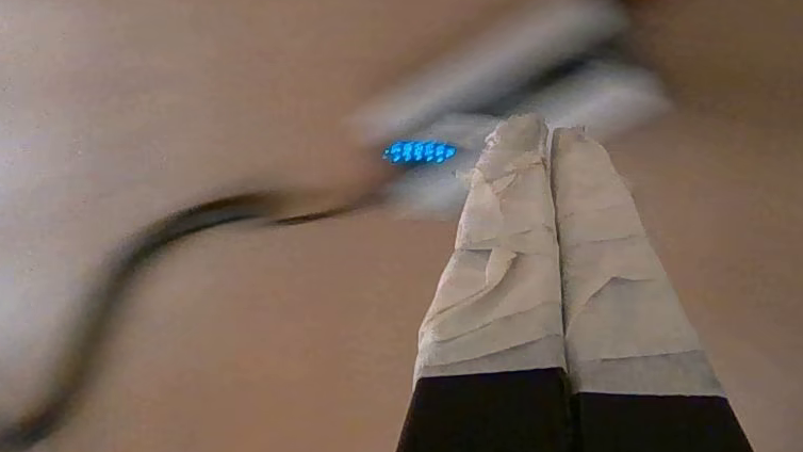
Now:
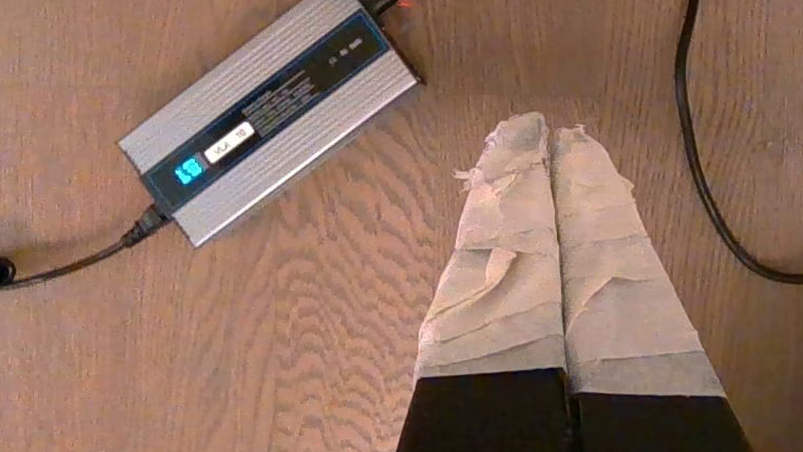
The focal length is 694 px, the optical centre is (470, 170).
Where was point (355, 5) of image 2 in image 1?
[600, 15]
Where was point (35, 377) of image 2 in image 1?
[270, 301]
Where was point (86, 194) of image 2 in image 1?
[331, 153]
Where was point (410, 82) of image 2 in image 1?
[641, 96]
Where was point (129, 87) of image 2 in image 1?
[379, 63]
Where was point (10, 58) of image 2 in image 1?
[286, 24]
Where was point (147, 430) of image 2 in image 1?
[352, 367]
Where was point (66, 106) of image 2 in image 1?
[325, 72]
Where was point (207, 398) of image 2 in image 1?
[405, 351]
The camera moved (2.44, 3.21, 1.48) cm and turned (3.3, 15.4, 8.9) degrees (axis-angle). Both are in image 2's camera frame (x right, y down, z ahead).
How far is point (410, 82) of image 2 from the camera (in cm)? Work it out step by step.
Same point in image 1: (641, 96)
Lens distortion: small
Corrected for the turn = (641, 96) rotated by (-3.3, -15.4, -8.9) degrees = (442, 127)
Disparity in y = 127 - 82 = 45 px
Pixels from centre = 127 - 170 = -43 px
Depth = (focal length · move down - pixels from centre · move ahead) / disparity = (694 · 3.21 - (-43) · 1.48) / 45 = (2227.74 - (-63.64)) / 45 = 2291.38 / 45 = 50.9 cm
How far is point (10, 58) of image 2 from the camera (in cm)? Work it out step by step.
Same point in image 1: (286, 24)
Lens distortion: small
Corrected for the turn = (286, 24) rotated by (-3.3, -15.4, -8.9) degrees = (48, 99)
Disparity in y = 99 - 58 = 41 px
Pixels from centre = 99 - 170 = -71 px
Depth = (focal length · move down - pixels from centre · move ahead) / disparity = (694 · 3.21 - (-71) · 1.48) / 41 = (2227.74 - (-105.08)) / 41 = 2332.82 / 41 = 56.9 cm
